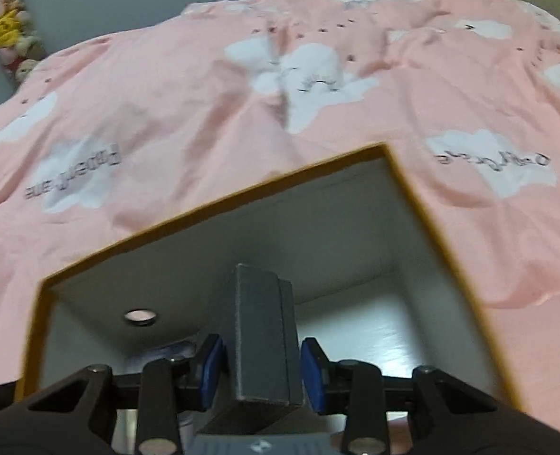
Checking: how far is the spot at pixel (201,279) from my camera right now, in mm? 214 mm
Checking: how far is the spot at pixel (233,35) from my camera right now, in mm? 456 mm
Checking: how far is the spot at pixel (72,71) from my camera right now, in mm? 650 mm
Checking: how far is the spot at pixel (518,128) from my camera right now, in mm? 370 mm
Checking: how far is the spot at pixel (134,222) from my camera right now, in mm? 350 mm
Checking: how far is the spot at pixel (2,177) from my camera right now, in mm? 424 mm
